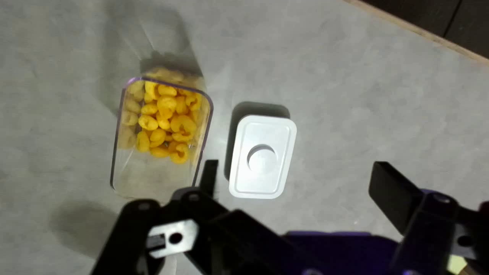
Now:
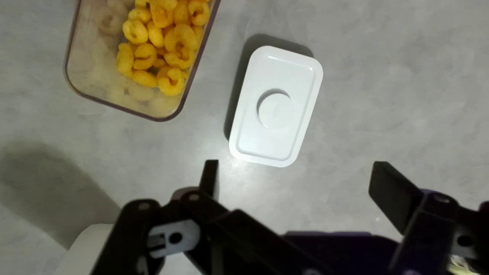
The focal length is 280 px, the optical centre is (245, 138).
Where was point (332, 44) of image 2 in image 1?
[303, 100]
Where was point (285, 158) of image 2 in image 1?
[274, 191]
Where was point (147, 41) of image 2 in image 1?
[158, 127]
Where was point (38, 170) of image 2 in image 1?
[88, 220]
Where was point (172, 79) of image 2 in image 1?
[180, 151]
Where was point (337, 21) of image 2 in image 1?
[305, 83]
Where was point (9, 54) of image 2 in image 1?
[55, 144]
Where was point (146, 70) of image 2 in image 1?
[160, 146]
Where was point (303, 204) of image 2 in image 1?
[293, 218]
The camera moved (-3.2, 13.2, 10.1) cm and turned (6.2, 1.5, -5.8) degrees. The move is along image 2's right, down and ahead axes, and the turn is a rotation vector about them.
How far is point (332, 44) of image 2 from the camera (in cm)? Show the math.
In image 1: (303, 100)
Lens distortion: small
Without the rotation = (303, 100) rotated by (-6.2, -1.5, 5.8) degrees = (297, 136)
Parallax in y = 136 − 44 = 92 px
Pixels from centre = 136 − 138 = -2 px
Depth = (focal length × move down − pixels from centre × move ahead) ÷ parallax = (280 × 13.2 − (-2) × 10.1) ÷ 92 = (3696 − (-20.2)) ÷ 92 = 3716.2 ÷ 92 = 40.4 cm
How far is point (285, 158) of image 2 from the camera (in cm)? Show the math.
In image 1: (274, 191)
Lens distortion: small
Without the rotation = (274, 191) rotated by (-6.2, -1.5, 5.8) degrees = (260, 225)
Parallax in y = 225 − 158 = 67 px
Pixels from centre = 225 − 138 = 87 px
Depth = (focal length × move down − pixels from centre × move ahead) ÷ parallax = (280 × 13.2 − 87 × 10.1) ÷ 67 = (3696 − 878.7) ÷ 67 = 2817.3 ÷ 67 = 42.0 cm
